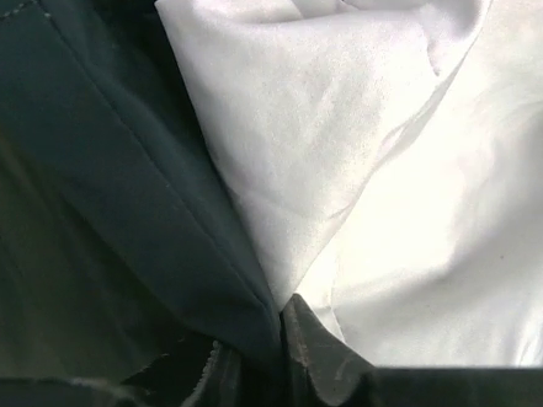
How far off is the spot at (11, 21) from whoever took this picture? (Unit: centimetres) No need to be exact. Answer: Roughly 11 cm from the viewpoint.
How much extra distance from the camera does the spot at (530, 150) have compared with the spot at (235, 76)? (Unit: centimetres) No need to be exact. Answer: About 12 cm further away.
I'm trying to figure out if the spot at (164, 260) or the spot at (266, 245) is closer to the camera. Which? Answer: The closer one is the spot at (164, 260).
So how far away from us is the spot at (344, 186) in this picture? (Unit: centimetres) No need to be exact. Answer: 14 cm or so.
